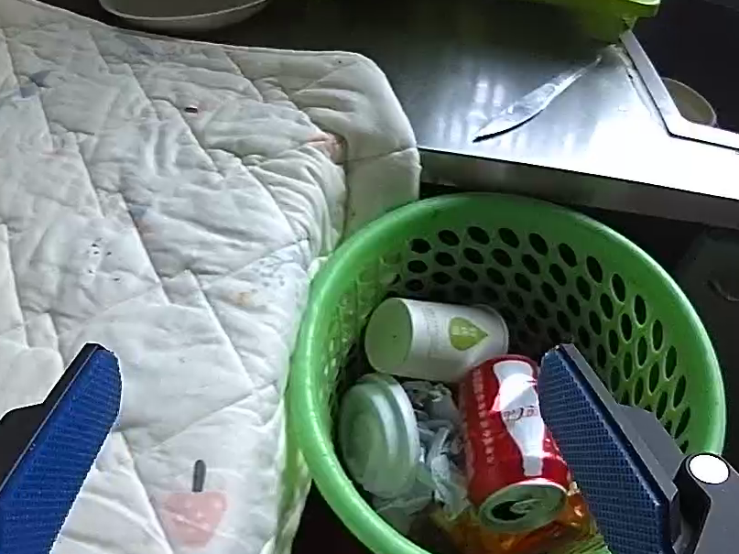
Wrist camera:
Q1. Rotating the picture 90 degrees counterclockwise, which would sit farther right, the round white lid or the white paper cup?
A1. the round white lid

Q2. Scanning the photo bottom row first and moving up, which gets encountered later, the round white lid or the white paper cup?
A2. the white paper cup

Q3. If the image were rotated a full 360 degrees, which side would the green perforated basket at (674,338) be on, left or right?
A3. right

